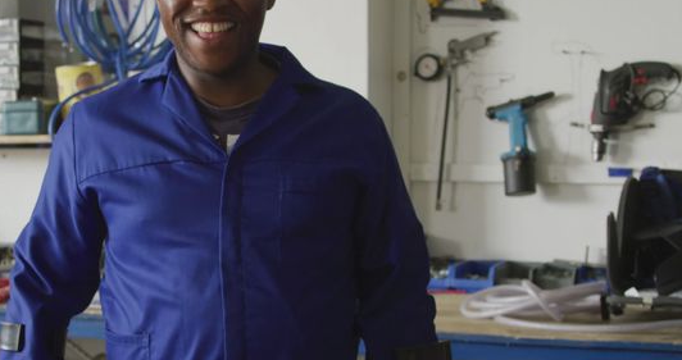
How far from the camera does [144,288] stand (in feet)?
5.72

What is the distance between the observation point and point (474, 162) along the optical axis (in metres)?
4.15

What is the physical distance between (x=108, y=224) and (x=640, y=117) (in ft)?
8.22

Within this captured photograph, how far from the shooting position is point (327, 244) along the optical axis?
1762 millimetres

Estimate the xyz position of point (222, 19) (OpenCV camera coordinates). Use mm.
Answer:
(-157, -212, 1754)

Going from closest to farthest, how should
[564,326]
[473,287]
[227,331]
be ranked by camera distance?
[227,331], [564,326], [473,287]

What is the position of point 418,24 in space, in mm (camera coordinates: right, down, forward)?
(239, -482, 4174)

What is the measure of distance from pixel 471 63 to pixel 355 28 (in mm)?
414

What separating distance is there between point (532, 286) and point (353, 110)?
1.51m

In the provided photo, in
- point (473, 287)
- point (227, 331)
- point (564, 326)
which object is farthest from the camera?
point (473, 287)

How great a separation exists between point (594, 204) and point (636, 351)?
112 centimetres

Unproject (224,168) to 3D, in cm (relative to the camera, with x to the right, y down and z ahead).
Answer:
(-15, -2, 174)

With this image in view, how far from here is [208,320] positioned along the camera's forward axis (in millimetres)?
1706

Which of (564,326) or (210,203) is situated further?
(564,326)

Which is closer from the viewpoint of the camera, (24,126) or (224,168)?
(224,168)

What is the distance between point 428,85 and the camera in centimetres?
418

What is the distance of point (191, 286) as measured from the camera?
1.72 meters

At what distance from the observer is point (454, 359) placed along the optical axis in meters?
3.14

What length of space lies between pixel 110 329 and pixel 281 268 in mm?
266

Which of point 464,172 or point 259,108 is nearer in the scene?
point 259,108

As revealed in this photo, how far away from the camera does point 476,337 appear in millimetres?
3071

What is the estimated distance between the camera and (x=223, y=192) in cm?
172

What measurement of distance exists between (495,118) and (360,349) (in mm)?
1002
